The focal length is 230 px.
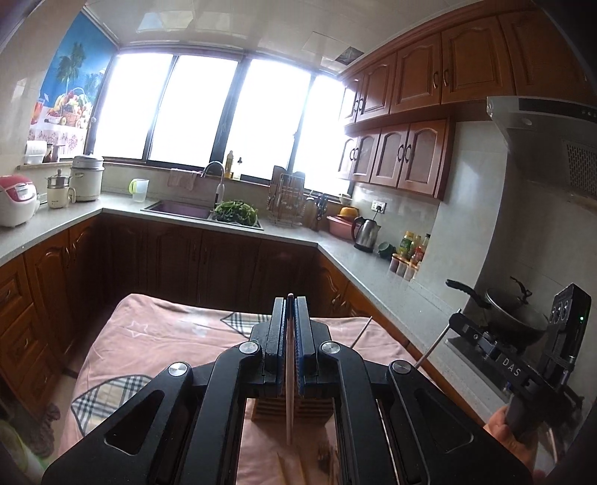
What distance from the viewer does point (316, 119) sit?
194.4cm

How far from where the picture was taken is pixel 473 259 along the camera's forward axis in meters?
0.706

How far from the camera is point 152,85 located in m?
1.458

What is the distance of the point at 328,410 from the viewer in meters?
0.316

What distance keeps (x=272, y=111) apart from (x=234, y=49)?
0.747 m

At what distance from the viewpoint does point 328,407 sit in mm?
312

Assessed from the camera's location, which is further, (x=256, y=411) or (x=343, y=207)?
(x=343, y=207)

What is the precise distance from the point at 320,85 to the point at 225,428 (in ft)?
7.952

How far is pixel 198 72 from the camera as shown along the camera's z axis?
1.544 m

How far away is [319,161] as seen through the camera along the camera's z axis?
2059 mm

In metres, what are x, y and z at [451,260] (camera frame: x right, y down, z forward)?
(0.716, 0.069, 0.821)

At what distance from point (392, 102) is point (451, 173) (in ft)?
1.837

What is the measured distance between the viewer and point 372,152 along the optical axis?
1432mm

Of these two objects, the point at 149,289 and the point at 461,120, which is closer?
the point at 461,120

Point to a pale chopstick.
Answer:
(289, 407)

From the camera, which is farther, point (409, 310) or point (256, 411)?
point (409, 310)

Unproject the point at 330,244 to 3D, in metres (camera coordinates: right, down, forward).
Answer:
(0.284, -0.004, 1.509)

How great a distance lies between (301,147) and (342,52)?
3.209 ft
